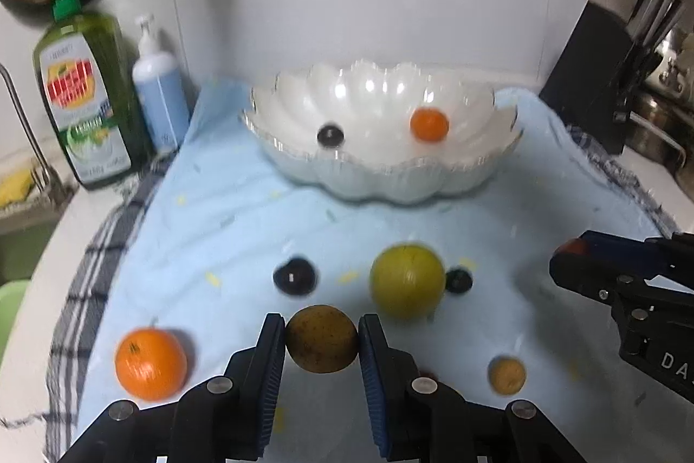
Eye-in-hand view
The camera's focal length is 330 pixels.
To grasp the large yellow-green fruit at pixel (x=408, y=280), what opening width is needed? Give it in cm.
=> 4.6 cm
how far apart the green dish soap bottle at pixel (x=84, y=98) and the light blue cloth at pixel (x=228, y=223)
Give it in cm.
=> 22.8 cm
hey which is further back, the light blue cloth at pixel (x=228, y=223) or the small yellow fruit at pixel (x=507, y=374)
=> the light blue cloth
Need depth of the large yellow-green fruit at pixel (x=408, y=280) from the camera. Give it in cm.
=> 18.5 cm
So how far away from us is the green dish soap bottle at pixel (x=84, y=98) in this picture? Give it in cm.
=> 27.4 cm
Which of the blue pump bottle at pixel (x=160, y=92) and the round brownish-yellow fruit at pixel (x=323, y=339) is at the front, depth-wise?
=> the round brownish-yellow fruit
